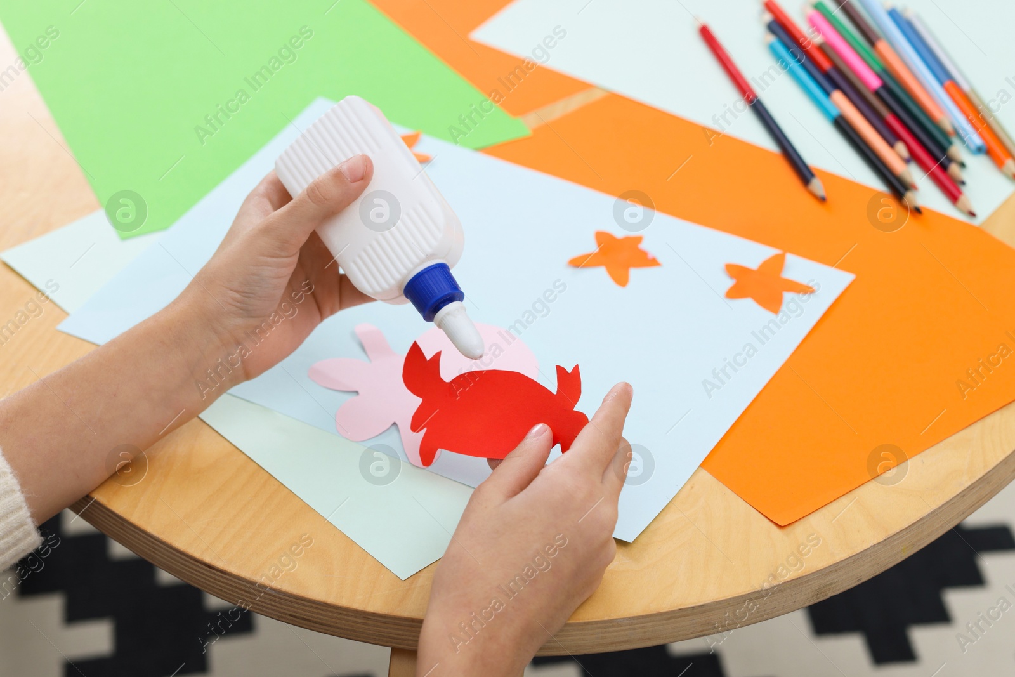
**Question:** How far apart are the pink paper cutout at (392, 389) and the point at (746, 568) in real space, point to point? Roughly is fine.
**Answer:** 135 mm

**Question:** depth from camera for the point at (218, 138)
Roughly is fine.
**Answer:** 403 mm

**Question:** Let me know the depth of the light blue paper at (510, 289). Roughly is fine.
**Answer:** 361 mm

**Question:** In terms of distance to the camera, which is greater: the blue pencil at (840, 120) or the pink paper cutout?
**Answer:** the blue pencil

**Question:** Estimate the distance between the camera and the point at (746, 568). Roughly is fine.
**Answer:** 303 mm

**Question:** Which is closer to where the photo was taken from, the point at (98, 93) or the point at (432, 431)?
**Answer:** the point at (432, 431)

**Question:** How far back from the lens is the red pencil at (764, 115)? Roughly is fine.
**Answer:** 409 mm

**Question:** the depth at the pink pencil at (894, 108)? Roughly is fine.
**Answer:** 400 mm

